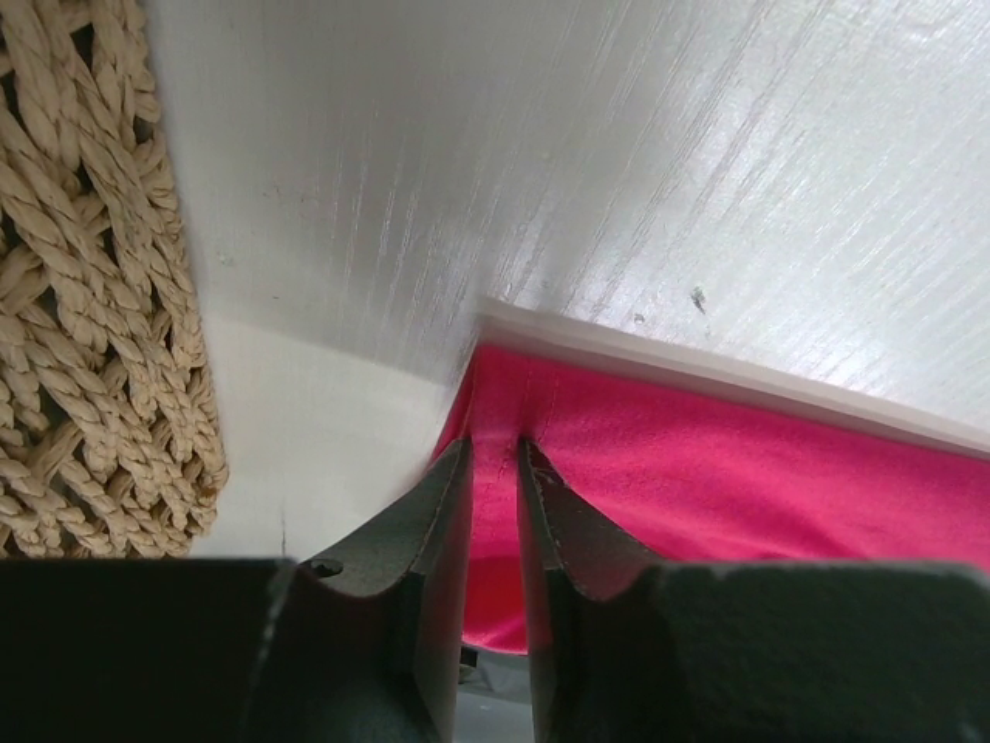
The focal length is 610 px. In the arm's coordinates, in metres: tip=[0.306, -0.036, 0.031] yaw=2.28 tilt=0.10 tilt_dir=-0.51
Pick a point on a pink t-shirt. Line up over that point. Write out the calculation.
Pink t-shirt: at (743, 482)
Spot straight below the gripper: (496, 410)
Error right in the picture ≈ 0.067 m
Error up in the picture ≈ -0.017 m
Picture right, in the arm's axes = (cos(yaw), sin(yaw)) = (cos(2.28), sin(2.28)) = (-0.651, 0.759)
Picture up, in the arm's axes = (-sin(yaw), cos(yaw)) = (-0.759, -0.651)
Move = error right * picture right + error up * picture up = 0.067 * (-0.651, 0.759) + (-0.017) * (-0.759, -0.651) = (-0.031, 0.062) m
Goal = tip + move = (0.306, -0.036) + (-0.031, 0.062) = (0.275, 0.026) m
Distance to move = sqrt((-0.031)^2 + 0.062^2) = 0.069 m
Lined up before the move (within 0.02 m)? 0.069 >= 0.02, so no
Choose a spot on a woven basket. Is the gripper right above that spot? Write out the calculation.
Woven basket: at (93, 310)
Spot straight below the gripper: (496, 410)
Error right in the picture ≈ -0.066 m
Error up in the picture ≈ 0.055 m
Picture right, in the arm's axes = (cos(yaw), sin(yaw)) = (cos(2.28), sin(2.28)) = (-0.651, 0.759)
Picture up, in the arm's axes = (-sin(yaw), cos(yaw)) = (-0.759, -0.651)
Move = error right * picture right + error up * picture up = -0.066 * (-0.651, 0.759) + 0.055 * (-0.759, -0.651) = (0.001, -0.086) m
Goal = tip + move = (0.306, -0.036) + (0.001, -0.086) = (0.307, -0.122) m
Distance to move = sqrt(0.001^2 + (-0.086)^2) = 0.086 m
Lined up (within 0.02 m)? 0.086 >= 0.02, so no
